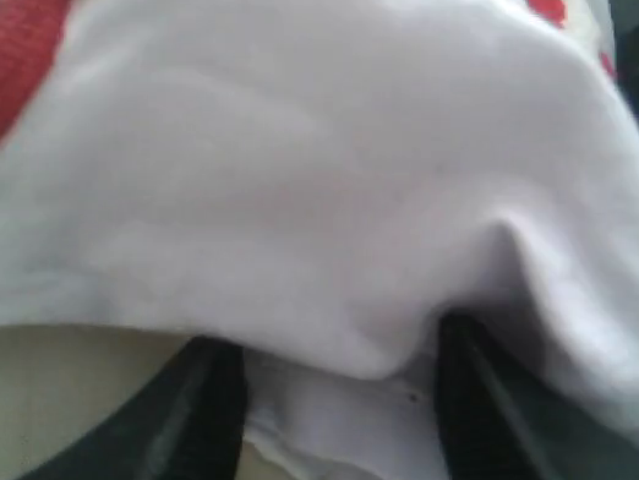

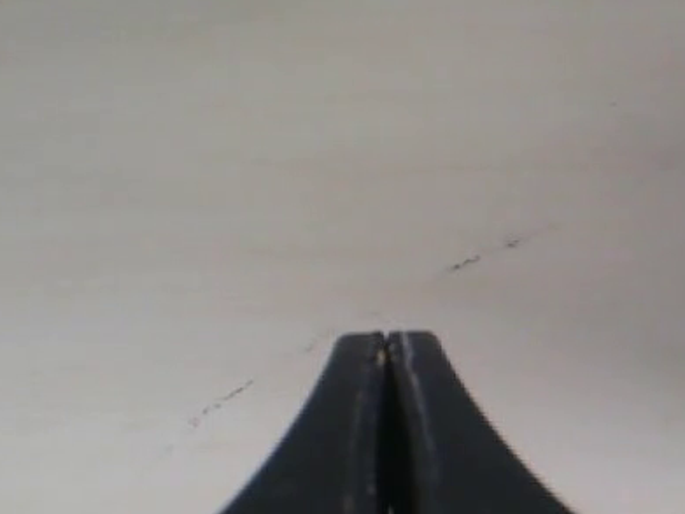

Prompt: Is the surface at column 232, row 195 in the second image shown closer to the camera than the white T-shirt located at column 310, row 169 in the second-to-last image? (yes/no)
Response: no

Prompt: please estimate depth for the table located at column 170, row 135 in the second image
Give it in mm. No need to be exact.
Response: 471 millimetres

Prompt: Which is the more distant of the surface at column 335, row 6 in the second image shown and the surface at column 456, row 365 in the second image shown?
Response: the surface at column 335, row 6 in the second image shown

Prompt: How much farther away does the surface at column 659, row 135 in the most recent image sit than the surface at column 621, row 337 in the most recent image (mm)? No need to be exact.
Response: 95 millimetres

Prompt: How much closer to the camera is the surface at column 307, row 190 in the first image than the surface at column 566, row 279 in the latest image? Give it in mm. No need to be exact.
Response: 259 millimetres

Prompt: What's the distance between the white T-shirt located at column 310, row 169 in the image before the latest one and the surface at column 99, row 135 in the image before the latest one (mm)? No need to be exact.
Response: 33 millimetres

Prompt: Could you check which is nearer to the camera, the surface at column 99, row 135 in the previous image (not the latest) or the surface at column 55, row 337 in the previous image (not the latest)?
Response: the surface at column 99, row 135 in the previous image (not the latest)

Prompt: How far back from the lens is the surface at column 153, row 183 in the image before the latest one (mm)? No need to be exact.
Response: 99 millimetres

